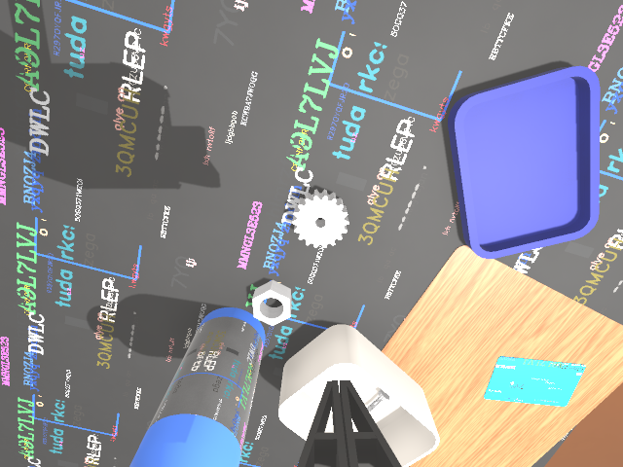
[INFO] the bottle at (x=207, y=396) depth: 23.7 cm.
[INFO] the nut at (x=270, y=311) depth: 32.4 cm.
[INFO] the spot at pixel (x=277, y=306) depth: 33.1 cm.
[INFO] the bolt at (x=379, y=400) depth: 35.5 cm.
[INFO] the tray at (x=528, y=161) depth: 27.5 cm.
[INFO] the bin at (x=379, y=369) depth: 31.4 cm.
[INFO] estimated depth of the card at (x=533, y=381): 35.6 cm.
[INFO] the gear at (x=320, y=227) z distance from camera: 28.2 cm.
